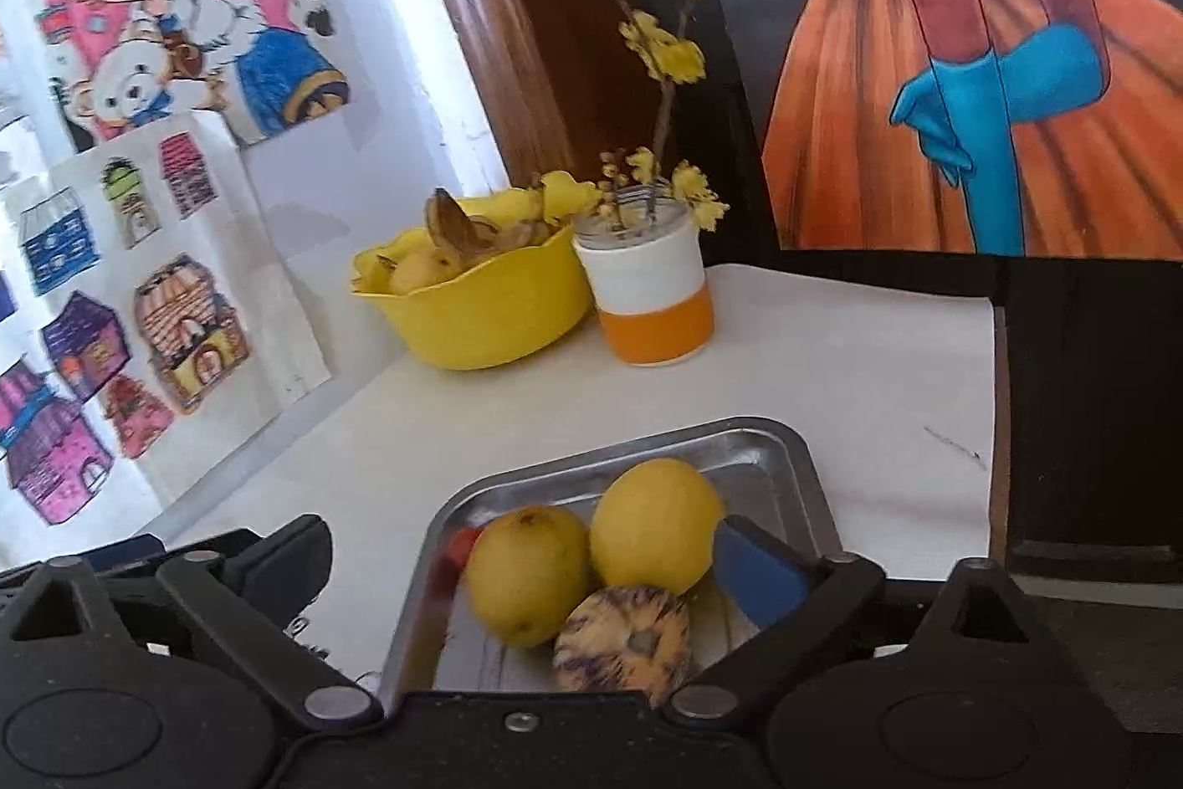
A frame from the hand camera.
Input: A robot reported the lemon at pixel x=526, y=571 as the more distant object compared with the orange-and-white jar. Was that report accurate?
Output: no
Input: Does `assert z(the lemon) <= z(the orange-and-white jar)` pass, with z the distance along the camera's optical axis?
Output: yes
